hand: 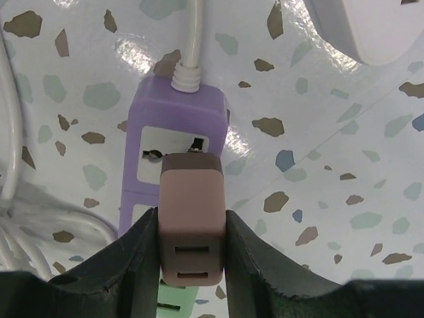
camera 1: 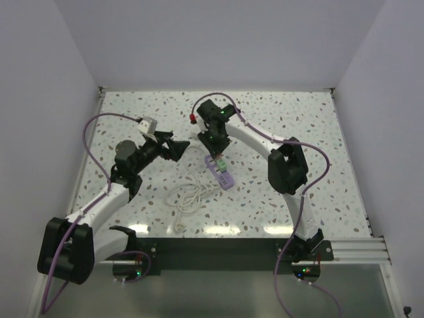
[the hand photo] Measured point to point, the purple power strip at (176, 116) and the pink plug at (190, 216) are 5.3 centimeters apart.
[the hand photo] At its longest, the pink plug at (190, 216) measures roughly 5.7 centimeters.
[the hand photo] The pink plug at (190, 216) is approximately 2.5 centimeters in width.
